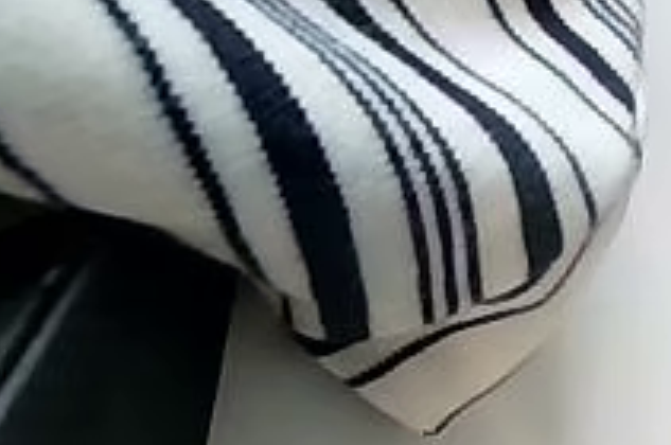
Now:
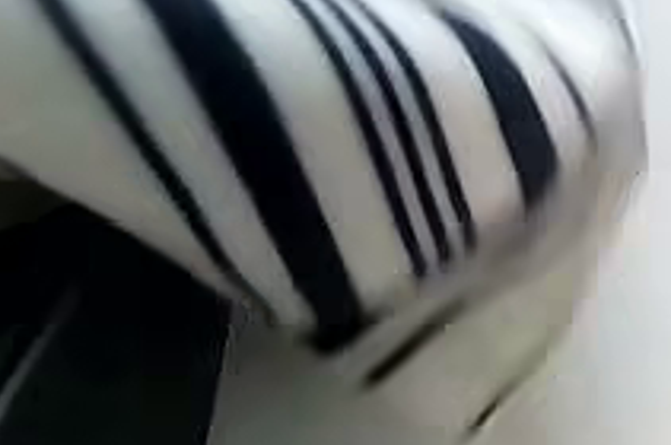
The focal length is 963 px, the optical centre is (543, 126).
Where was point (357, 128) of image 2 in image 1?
moved
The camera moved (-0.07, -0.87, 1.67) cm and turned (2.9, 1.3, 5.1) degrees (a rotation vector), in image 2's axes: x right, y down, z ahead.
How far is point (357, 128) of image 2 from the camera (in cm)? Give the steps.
Match in image 1: it moved, so can't triangulate
Depth by eye ≈ 6.9 cm
